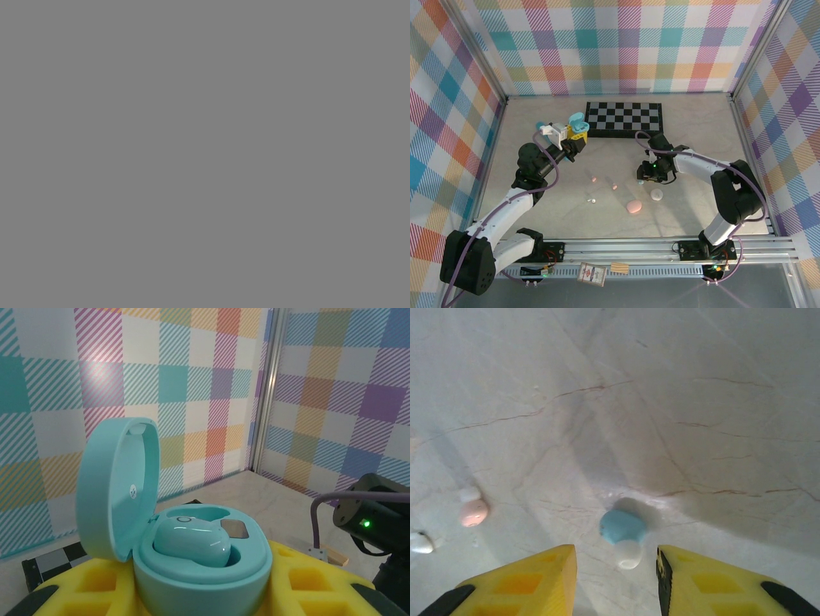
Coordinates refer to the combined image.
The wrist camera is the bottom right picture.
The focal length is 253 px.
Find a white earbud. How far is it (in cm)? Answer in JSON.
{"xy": [419, 542], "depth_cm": 21.6}
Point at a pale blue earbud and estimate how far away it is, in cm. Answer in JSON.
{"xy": [623, 527], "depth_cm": 11.6}
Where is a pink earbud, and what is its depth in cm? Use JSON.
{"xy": [472, 512], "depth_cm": 15.9}
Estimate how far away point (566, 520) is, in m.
0.141
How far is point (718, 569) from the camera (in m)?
0.070
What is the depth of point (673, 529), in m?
0.113
